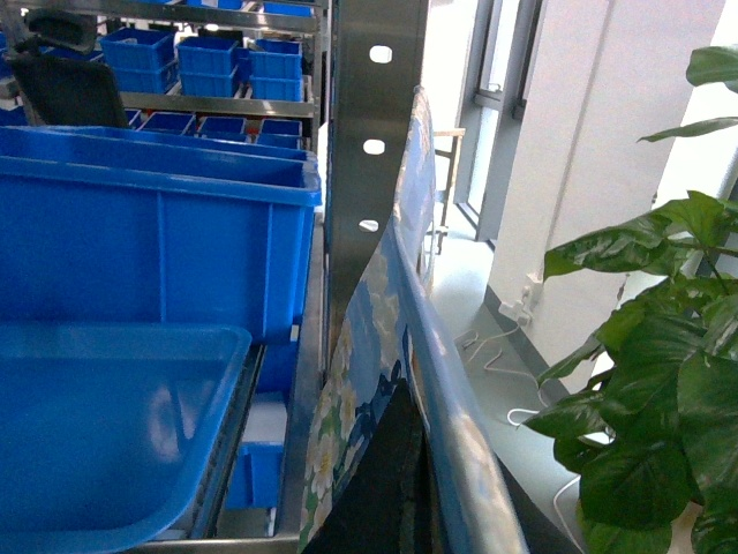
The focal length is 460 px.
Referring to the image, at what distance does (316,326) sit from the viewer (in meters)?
0.483

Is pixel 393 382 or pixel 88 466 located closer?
pixel 393 382

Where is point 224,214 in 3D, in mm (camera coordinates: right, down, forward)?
(-144, -65, 434)

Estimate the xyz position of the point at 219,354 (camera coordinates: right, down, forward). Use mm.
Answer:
(-154, 70, 448)

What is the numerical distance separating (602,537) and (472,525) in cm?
117.8

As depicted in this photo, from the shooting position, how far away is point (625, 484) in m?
0.936

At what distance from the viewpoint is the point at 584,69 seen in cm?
156.3

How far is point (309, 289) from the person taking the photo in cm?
54.8

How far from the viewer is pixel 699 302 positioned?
91.4 cm

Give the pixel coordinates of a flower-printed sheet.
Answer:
[404,289]

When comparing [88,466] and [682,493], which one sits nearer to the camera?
[88,466]

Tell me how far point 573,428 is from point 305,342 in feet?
2.656

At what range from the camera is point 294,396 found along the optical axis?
0.374 metres

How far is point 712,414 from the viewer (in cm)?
68.1

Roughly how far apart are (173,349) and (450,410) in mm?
427

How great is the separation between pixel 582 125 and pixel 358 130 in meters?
1.565

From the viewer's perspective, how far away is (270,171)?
0.782 metres

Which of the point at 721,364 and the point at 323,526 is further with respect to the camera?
the point at 721,364
